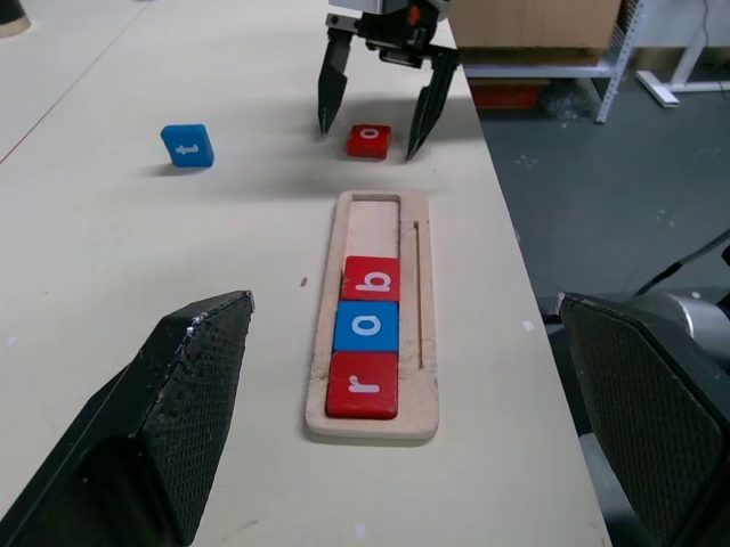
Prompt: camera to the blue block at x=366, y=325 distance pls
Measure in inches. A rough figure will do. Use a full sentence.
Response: The camera sees the blue block at x=366, y=325 at a depth of 9 inches.

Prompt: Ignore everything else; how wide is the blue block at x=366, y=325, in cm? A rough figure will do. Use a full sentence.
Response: The width across the blue block at x=366, y=325 works out to 3 centimetres.

